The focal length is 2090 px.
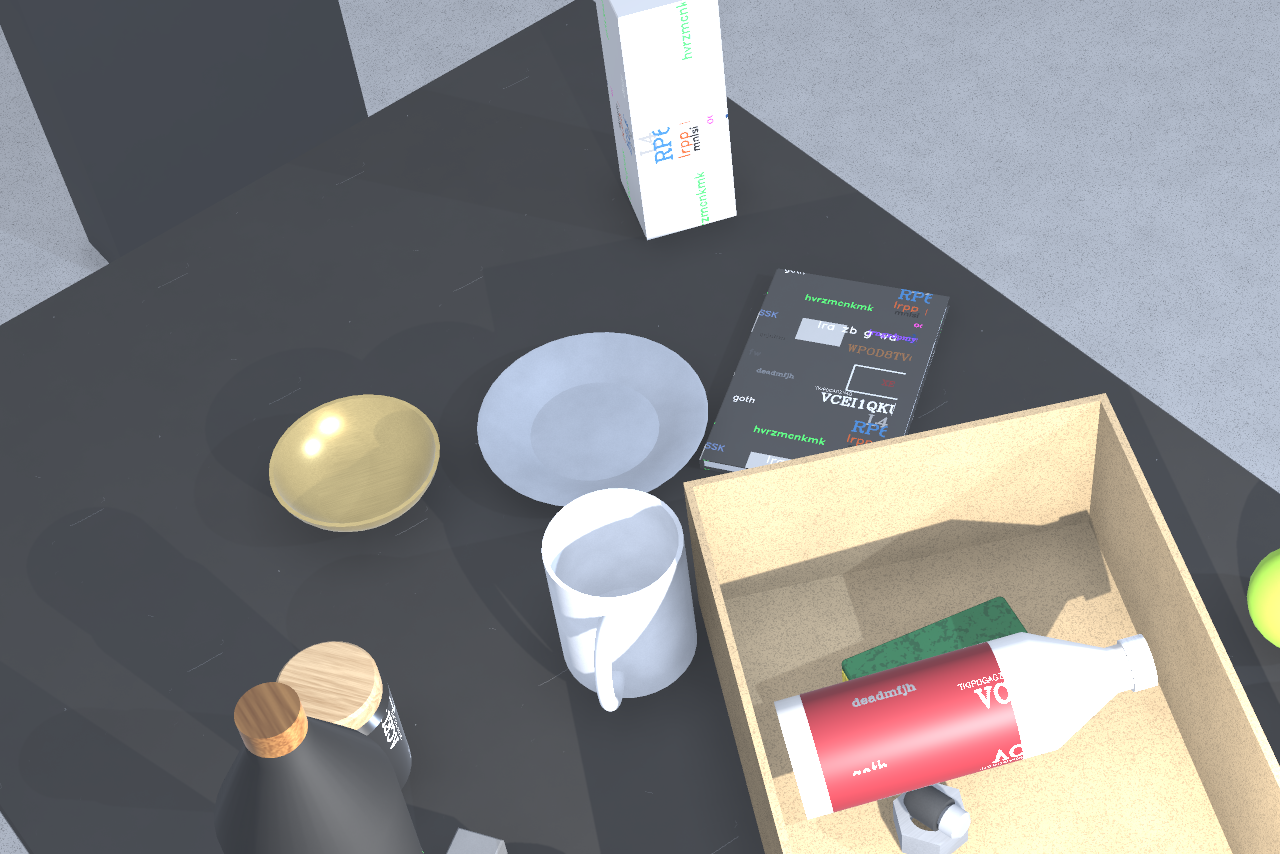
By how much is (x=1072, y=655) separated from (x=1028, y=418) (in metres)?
0.164

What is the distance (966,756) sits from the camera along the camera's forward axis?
1145 mm

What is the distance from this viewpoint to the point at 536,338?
4.928ft

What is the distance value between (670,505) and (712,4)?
34.0 cm

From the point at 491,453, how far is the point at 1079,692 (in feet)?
1.477

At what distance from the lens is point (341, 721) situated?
1.184 metres

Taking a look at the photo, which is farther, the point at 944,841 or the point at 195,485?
the point at 195,485

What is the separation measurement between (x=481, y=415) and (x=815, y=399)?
22.8 cm

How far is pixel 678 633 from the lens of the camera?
4.164ft

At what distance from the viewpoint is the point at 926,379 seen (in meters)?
1.439

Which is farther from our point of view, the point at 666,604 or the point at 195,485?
the point at 195,485

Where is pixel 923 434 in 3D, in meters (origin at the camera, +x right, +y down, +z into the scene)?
(0.169, 0.004, 1.250)

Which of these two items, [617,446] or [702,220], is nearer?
[617,446]

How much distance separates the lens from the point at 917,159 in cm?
297.7

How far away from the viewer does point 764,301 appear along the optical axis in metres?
1.490

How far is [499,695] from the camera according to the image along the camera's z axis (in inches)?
51.28

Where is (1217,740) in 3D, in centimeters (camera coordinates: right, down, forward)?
(32.1, 17.4, 116.2)
